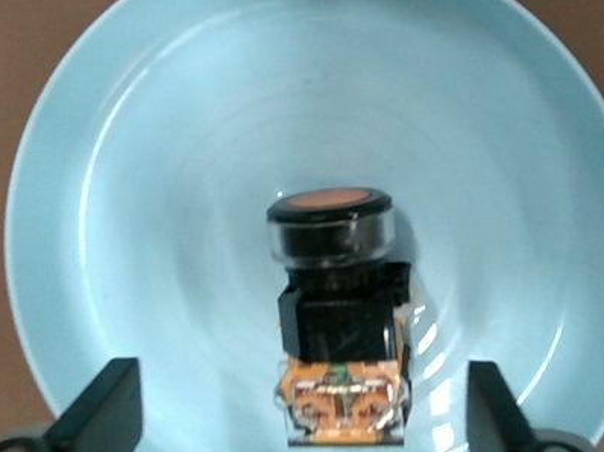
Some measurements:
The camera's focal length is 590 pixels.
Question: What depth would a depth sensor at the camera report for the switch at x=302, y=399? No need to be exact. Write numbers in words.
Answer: Sixteen centimetres.

